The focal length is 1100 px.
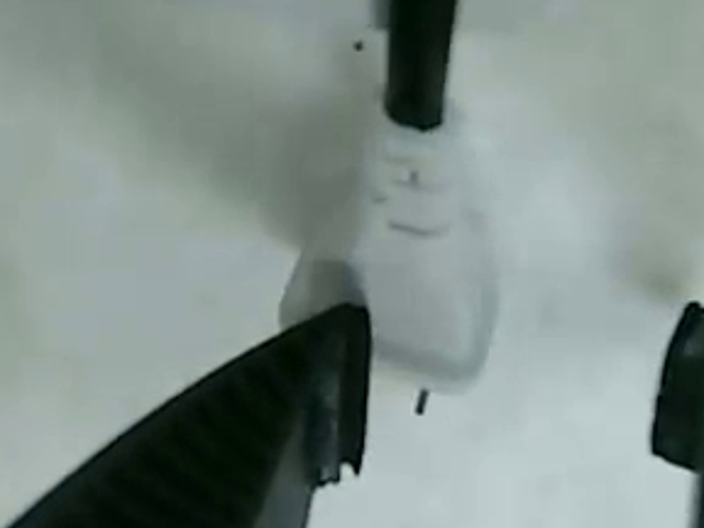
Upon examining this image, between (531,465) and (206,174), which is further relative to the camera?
(531,465)

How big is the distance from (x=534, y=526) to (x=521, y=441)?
0.017 meters

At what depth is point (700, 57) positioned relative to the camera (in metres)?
0.102

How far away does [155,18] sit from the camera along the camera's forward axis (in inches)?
4.34

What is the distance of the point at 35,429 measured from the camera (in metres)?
0.156

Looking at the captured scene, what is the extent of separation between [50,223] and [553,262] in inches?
2.29

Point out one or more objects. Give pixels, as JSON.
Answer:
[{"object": "small white plug", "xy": [416, 253]}]

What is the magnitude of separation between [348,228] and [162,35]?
28mm

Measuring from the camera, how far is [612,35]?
0.335 feet

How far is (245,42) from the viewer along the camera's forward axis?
11.0 centimetres

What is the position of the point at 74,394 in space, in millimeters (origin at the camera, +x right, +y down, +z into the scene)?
(-36, 17, 150)

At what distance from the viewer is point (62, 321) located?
5.57 inches

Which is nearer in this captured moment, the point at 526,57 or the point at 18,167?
the point at 526,57

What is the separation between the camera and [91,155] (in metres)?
0.123

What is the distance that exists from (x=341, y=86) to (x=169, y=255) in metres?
0.033

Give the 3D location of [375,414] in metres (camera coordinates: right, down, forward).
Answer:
(0.003, 0.019, 0.142)

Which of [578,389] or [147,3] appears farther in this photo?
[578,389]

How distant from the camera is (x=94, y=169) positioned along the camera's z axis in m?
0.125
